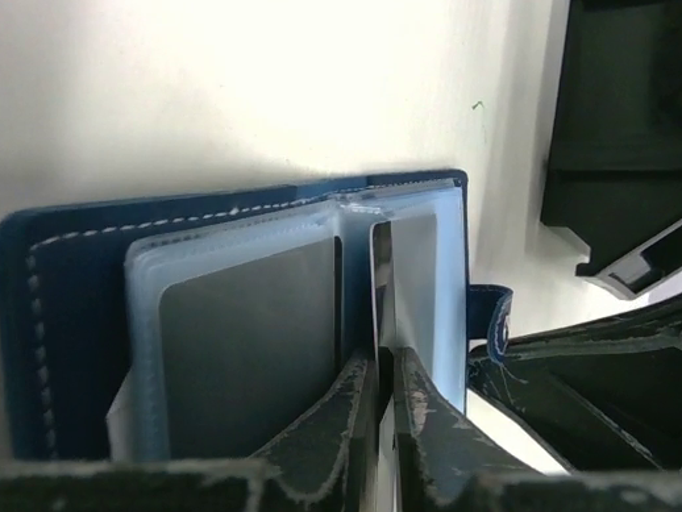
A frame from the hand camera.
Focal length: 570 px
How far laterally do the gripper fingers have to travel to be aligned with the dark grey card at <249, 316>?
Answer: Left by 2.5 centimetres.
